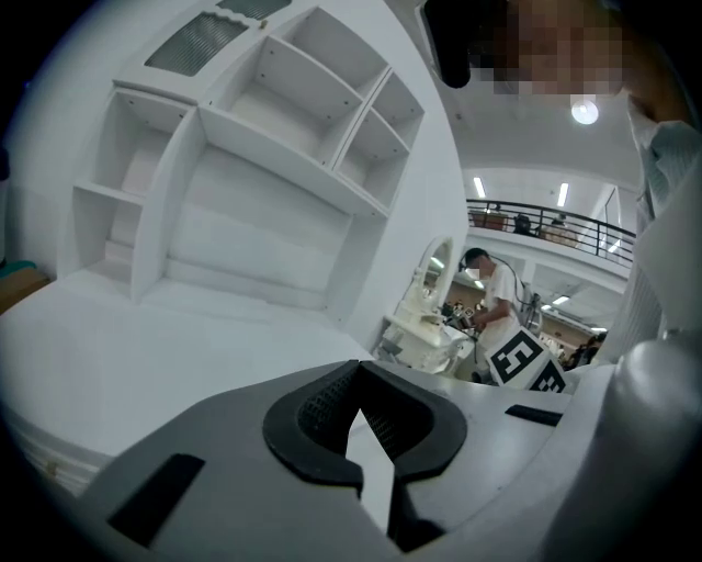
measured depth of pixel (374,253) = 26.3 inches
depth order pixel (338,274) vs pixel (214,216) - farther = Pixel (338,274)
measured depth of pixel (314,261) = 30.6 inches
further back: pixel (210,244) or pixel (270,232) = Pixel (270,232)
